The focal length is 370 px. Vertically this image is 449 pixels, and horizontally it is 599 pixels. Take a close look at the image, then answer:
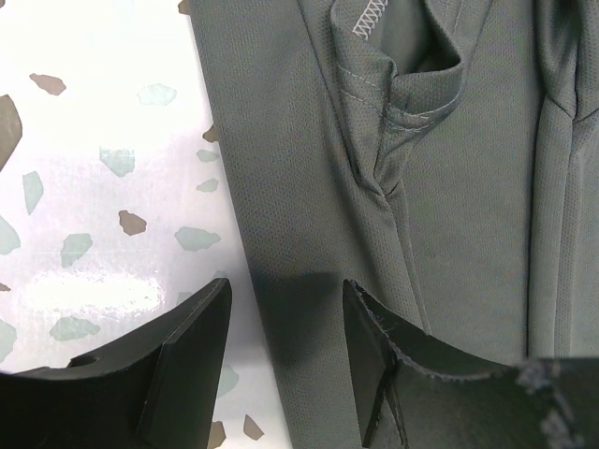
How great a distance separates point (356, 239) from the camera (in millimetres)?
161

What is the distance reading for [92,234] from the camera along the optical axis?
13.8 centimetres

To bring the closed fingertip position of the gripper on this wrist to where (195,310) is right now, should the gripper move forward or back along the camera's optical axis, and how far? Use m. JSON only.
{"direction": "back", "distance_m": 0.041}

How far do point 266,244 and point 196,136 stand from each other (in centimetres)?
5.1

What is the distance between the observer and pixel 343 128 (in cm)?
15.2

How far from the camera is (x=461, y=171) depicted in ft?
0.547

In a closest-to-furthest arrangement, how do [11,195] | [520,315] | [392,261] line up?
[11,195]
[392,261]
[520,315]

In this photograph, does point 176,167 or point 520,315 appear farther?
point 520,315

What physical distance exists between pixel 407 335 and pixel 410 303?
3.33 inches

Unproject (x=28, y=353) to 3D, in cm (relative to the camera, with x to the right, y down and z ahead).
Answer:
(-10.7, 4.8, 13.9)

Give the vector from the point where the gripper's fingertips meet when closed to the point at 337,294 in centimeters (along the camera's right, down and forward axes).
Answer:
(2.2, 0.5, 1.5)

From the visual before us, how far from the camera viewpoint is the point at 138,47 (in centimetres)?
13.2

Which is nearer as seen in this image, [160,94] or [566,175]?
[160,94]

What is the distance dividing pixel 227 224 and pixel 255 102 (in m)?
0.050

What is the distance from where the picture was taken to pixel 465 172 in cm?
16.7

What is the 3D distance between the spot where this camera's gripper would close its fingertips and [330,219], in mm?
35

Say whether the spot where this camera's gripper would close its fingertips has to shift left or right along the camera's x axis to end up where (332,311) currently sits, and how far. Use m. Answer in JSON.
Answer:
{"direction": "right", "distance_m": 0.020}

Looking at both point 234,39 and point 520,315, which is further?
point 520,315

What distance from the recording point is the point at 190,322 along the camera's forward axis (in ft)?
0.318

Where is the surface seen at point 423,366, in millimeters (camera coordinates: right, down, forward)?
(22, 25, 66)

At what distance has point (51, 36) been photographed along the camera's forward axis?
0.412ft

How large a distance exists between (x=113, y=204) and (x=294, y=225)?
0.232 feet

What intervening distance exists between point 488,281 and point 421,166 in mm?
68

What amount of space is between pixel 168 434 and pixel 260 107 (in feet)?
0.374

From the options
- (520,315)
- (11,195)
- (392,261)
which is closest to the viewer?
(11,195)

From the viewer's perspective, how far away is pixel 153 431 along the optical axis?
7.2 centimetres

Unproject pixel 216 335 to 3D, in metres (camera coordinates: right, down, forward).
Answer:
(-0.030, 0.037, 0.124)
